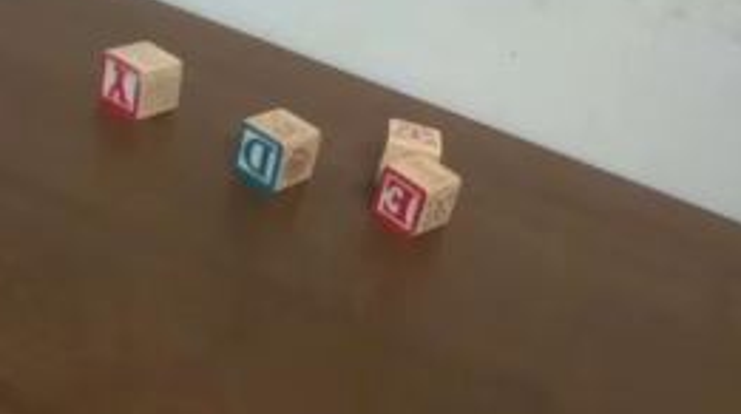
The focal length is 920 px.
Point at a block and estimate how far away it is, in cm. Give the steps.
Position in the image: (279, 140)
Edges: (242, 133), (313, 169)
Size in pixels = sqrt((313 - 242)^2 + (169 - 133)^2) = 80 px
True size: about 4.2 cm
Depth = focal length * true size / size in pixels = 920 * 4.2 / 80 = 48.3 cm
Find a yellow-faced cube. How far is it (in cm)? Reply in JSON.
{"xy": [413, 140], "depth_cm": 51.0}
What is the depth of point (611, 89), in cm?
61.0
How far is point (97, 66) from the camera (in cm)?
54.9
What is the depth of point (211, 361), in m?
0.36
